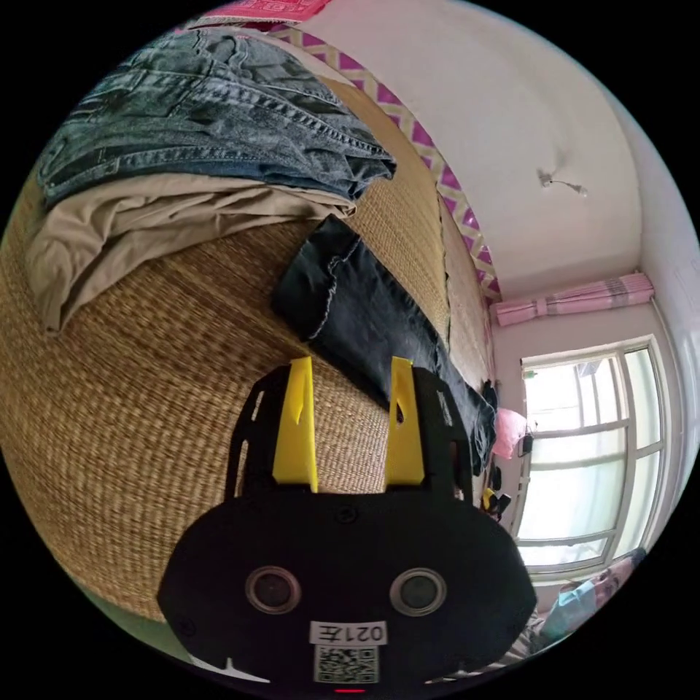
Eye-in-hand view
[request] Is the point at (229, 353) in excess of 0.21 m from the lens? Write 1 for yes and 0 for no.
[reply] 0
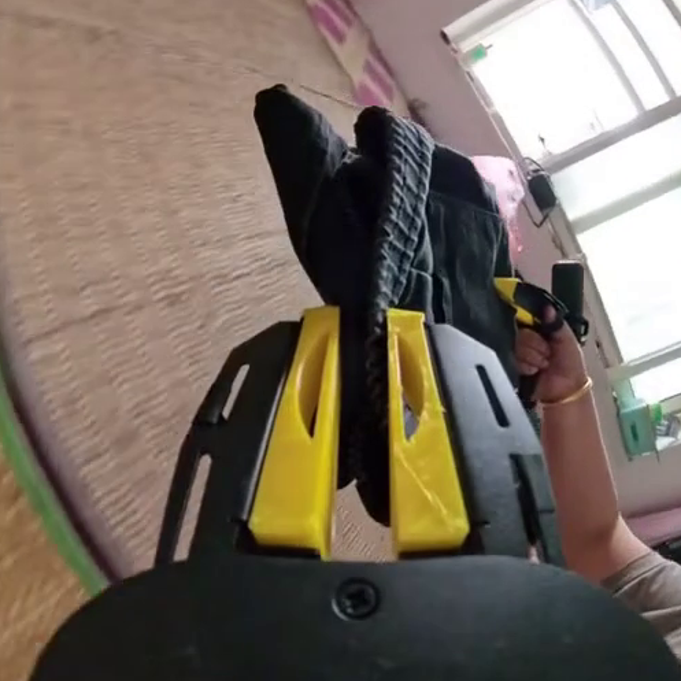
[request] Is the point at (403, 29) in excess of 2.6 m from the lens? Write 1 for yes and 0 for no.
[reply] 0
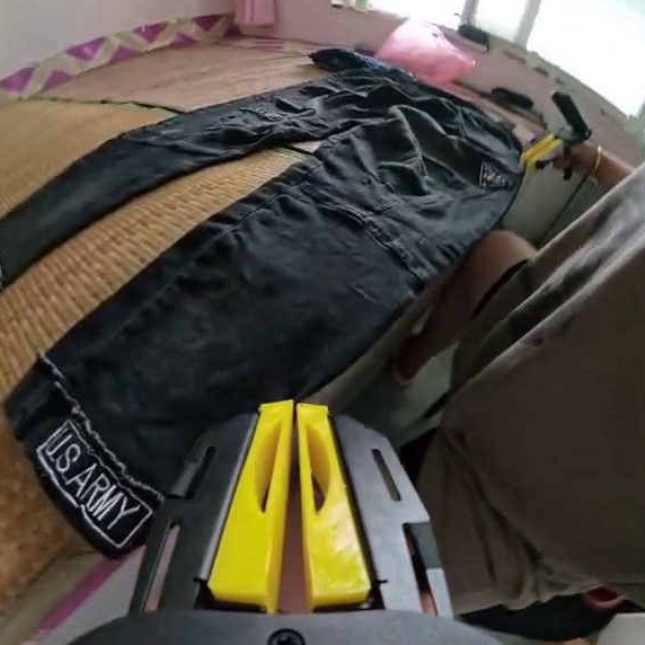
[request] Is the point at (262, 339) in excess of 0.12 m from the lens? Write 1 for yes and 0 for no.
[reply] 1
